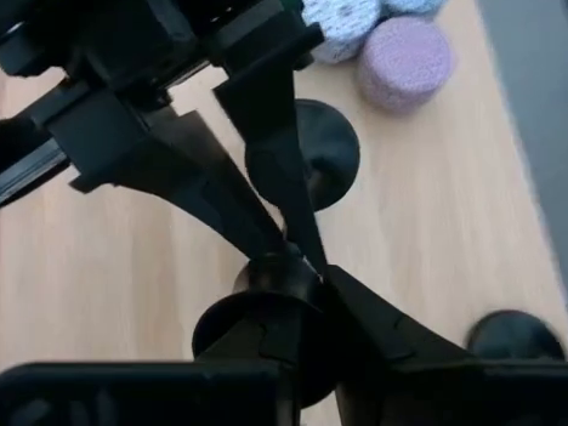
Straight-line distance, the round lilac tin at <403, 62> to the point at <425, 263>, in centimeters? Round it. 14
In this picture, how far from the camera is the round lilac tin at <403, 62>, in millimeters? 275
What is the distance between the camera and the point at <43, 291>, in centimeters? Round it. 40
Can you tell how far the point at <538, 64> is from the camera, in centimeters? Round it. 153
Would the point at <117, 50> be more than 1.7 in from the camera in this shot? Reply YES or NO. YES
